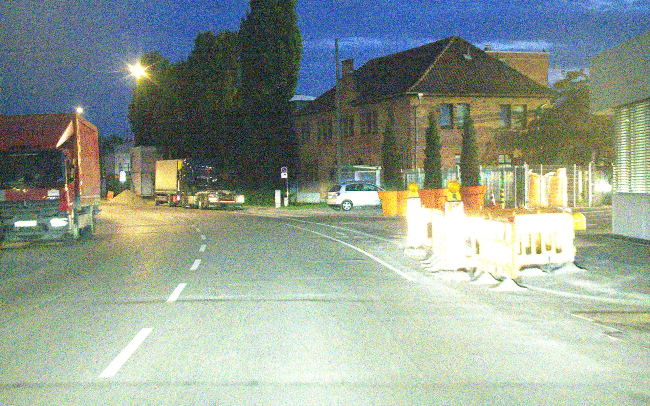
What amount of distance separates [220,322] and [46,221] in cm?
1815

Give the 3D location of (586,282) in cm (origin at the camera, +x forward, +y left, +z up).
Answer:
(1804, -410, -128)

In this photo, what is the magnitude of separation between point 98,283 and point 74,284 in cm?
40

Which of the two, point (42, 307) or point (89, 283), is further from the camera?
point (89, 283)

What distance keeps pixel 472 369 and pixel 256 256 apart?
15427 mm

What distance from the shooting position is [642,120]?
30067mm

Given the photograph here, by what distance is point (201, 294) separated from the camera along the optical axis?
1629cm

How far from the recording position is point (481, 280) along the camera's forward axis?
18982 millimetres

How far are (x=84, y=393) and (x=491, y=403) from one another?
2.98 m

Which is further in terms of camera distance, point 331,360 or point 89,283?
point 89,283

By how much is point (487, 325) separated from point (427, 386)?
13.1ft

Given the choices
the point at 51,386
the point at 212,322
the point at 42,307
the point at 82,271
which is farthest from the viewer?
the point at 82,271

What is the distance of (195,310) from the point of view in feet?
46.1

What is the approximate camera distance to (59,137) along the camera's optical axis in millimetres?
30719

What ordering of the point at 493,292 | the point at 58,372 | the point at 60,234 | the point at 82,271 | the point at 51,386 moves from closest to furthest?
the point at 51,386 → the point at 58,372 → the point at 493,292 → the point at 82,271 → the point at 60,234

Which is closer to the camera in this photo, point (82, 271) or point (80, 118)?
point (82, 271)

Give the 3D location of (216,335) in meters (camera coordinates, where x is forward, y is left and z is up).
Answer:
(11.72, 1.07, -1.38)

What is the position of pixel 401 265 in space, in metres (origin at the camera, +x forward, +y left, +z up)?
(22.18, -1.50, -1.26)

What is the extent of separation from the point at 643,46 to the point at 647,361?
67.4ft

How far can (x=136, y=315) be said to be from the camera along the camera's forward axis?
1375cm

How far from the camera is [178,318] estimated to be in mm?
13199

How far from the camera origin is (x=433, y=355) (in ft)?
34.3

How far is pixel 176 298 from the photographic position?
1577cm
